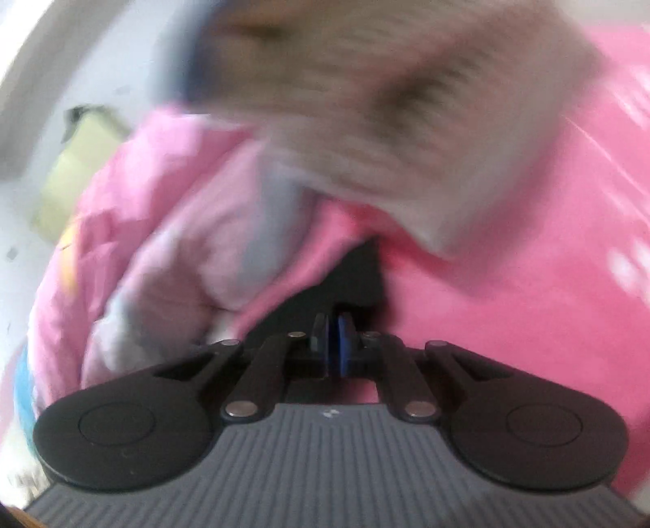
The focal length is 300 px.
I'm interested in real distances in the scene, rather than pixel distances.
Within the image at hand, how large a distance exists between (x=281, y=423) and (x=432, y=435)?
3.0 centimetres

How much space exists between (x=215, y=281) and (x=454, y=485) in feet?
1.21

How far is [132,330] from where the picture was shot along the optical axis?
34.7 cm

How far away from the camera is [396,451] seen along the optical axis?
45 mm

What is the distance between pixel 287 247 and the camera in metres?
0.33

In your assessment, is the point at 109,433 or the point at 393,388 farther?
the point at 393,388

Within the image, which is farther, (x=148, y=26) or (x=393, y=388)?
(x=148, y=26)

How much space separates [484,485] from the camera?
3.4 cm

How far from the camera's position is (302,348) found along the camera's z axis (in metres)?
0.09

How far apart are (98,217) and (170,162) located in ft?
0.50

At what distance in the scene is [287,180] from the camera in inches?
13.32

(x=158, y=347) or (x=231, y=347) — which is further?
(x=158, y=347)

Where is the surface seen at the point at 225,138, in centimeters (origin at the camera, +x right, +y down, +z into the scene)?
(-15.0, -16.1, 39.9)

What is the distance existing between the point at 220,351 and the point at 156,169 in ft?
1.23

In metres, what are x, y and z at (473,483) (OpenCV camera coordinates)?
(0.024, 0.039, 0.035)

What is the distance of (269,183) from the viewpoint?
1.084 ft

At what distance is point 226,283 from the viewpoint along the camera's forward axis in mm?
361
